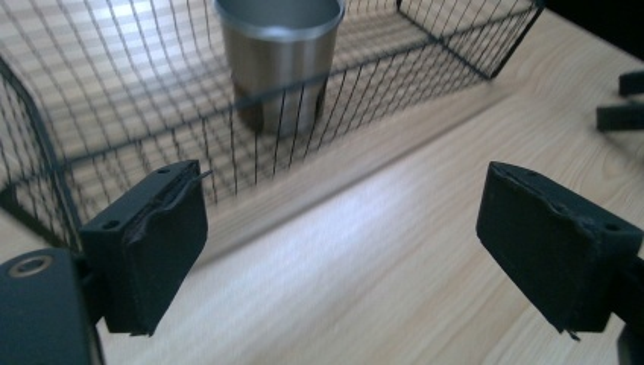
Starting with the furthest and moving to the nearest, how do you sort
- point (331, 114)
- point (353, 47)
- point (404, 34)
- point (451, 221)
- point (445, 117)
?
point (404, 34) > point (353, 47) > point (445, 117) > point (331, 114) > point (451, 221)

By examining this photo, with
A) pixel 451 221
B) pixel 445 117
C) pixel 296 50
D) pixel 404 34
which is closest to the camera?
pixel 296 50

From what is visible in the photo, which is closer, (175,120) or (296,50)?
(296,50)

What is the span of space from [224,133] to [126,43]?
0.135 meters

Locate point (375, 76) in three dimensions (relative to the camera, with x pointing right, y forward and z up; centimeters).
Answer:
(5.0, 30.6, 9.9)

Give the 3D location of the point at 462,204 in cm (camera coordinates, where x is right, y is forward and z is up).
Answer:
(10.1, 23.7, -1.6)

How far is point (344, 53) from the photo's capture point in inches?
12.61

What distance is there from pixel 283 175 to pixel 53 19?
26.3 centimetres

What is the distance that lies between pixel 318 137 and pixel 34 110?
0.200 meters

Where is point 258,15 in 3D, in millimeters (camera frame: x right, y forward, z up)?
(-45, 235, 120)

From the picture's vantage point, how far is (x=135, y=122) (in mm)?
237

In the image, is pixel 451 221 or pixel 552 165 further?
pixel 552 165

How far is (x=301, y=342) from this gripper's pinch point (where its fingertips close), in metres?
0.103

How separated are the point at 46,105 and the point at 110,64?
2.26 inches

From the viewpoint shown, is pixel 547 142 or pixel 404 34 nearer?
pixel 547 142

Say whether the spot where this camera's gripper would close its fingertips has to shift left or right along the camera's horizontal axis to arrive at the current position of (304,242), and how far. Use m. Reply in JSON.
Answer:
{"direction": "left", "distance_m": 0.021}

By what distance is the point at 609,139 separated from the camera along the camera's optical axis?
0.306m

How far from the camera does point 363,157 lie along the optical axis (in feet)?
0.816

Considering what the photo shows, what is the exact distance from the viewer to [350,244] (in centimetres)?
20.7

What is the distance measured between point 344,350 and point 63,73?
28.9cm

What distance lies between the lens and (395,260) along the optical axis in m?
0.205

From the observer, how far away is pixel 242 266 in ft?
0.623

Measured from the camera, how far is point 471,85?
32.1cm

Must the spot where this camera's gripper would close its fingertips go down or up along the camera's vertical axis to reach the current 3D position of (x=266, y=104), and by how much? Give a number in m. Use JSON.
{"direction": "up", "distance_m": 0.054}

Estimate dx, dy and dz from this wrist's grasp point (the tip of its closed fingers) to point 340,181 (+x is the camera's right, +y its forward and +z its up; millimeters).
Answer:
(3, 122, 3)

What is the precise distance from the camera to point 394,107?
28.7 centimetres

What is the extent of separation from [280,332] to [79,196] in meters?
0.144
